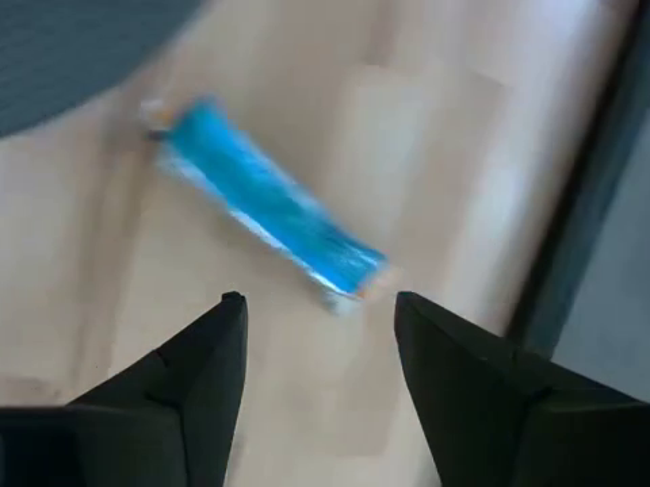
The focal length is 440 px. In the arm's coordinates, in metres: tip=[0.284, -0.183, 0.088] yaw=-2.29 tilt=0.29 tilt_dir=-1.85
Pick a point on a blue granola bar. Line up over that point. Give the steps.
Blue granola bar: pixel (264, 200)
Going straight down, the gripper lands at: (268, 243)
Gap right in the picture ≈ 0.000 m
Gap up in the picture ≈ 0.017 m
Picture right, in the arm's axes = (cos(yaw), sin(yaw)) = (cos(-2.29), sin(-2.29)) = (-0.659, -0.752)
Picture up, in the arm's axes = (-sin(yaw), cos(yaw)) = (0.752, -0.659)
Move = gap right × picture right + gap up × picture up = 0.000 × (-0.659, -0.752) + 0.017 × (0.752, -0.659) = (0.013, -0.011) m
Goal = tip + move = (0.284, -0.183) + (0.013, -0.011) = (0.297, -0.194) m
Length of the move = √(0.013² + (-0.011)²) = 0.017 m
Lined up before the move (within 0.02 m)? 0.017 < 0.02, so yes
